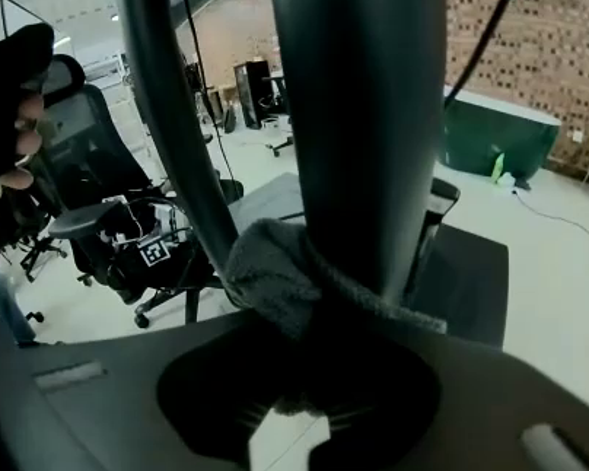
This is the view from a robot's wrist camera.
Prompt: Which is nearest the camera out of pixel (459, 185) and pixel (244, 162)?
[A] pixel (459, 185)
[B] pixel (244, 162)
Response: [A]

Prompt: Distance, pixel (506, 115) to pixel (191, 245)?
[A] 267mm
[B] 1930mm
[C] 998mm
[D] 516mm
Response: [B]

Prompt: distance camera pixel (506, 115)
[A] 971mm
[B] 555mm
[C] 1697mm
Response: [A]

Prompt: How far does pixel (130, 293) sit from pixel (459, 185)?
[A] 1137mm
[B] 1930mm
Response: [B]

Prompt: For pixel (465, 25) and pixel (191, 245), which is farther from the camera?
[A] pixel (191, 245)
[B] pixel (465, 25)
Response: [B]

Prompt: Along the viewing direction, how far away is pixel (131, 129)?
[A] 3294mm
[B] 1512mm
Response: [A]

